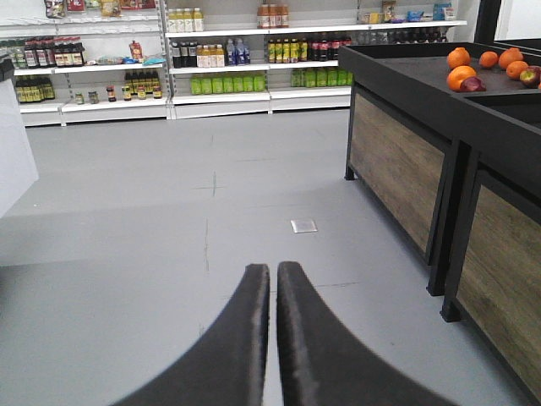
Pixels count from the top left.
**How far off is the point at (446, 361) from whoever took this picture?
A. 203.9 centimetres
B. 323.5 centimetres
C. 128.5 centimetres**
C

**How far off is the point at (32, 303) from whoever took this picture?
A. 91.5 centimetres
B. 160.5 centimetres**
B

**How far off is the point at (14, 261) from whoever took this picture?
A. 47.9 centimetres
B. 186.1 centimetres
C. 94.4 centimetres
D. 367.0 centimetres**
B

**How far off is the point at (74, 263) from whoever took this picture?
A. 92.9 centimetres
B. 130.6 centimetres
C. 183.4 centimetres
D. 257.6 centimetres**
C

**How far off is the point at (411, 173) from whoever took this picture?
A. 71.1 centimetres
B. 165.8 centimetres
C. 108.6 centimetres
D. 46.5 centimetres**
B

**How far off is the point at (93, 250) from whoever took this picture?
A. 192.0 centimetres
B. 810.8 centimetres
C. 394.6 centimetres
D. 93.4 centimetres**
A

